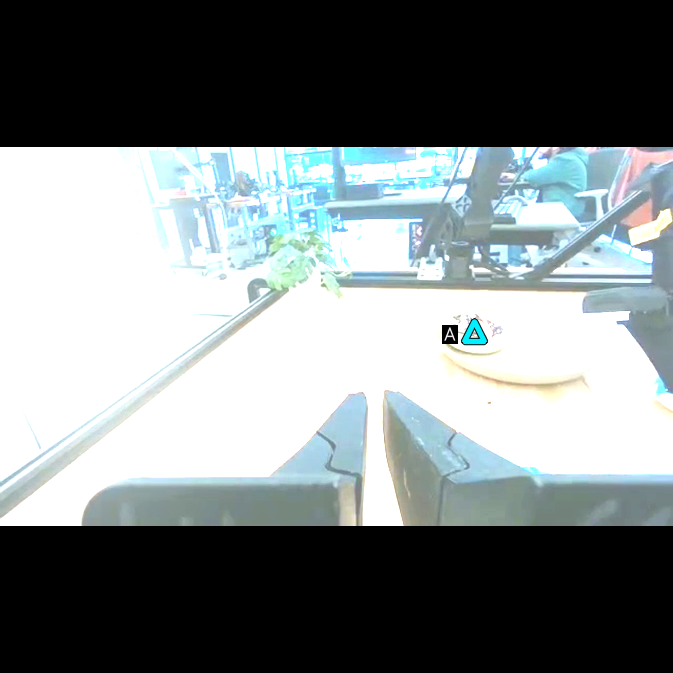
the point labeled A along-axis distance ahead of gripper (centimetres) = 31.4
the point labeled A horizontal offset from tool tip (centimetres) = right 16.1
